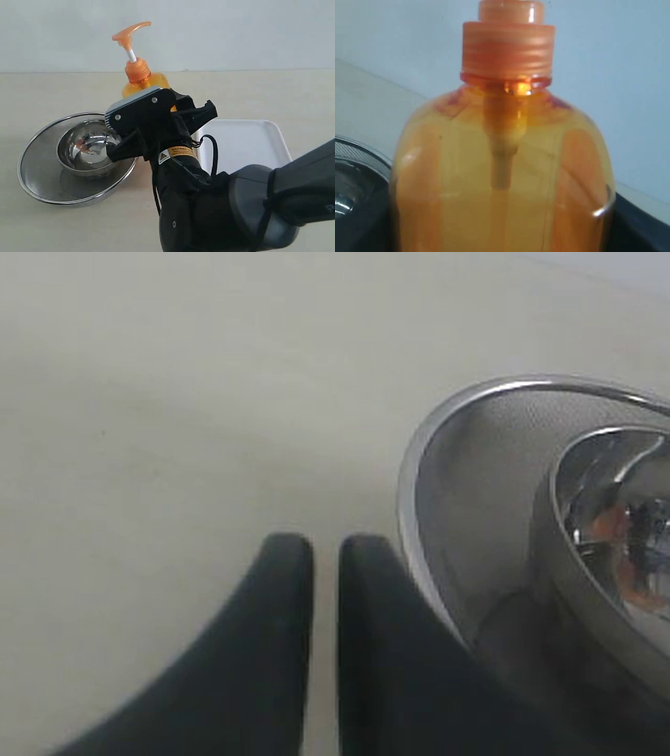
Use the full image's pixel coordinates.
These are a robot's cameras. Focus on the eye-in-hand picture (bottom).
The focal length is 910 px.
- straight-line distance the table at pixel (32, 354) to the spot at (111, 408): 0.048 m
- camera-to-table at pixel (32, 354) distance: 0.410 m
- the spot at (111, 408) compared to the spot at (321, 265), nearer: the spot at (111, 408)
